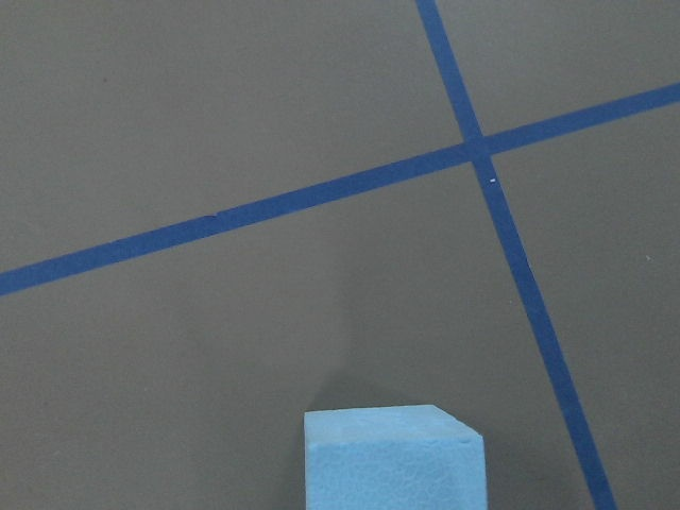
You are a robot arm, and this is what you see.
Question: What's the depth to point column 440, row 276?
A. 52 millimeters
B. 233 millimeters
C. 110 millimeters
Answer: B

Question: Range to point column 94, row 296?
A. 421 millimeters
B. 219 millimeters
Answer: B

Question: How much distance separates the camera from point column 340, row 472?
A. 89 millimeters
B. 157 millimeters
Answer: B

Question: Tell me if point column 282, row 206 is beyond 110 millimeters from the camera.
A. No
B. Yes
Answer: B

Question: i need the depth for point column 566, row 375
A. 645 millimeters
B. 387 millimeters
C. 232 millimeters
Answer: C

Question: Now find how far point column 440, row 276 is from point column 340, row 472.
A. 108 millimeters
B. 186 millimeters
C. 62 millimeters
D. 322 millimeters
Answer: A

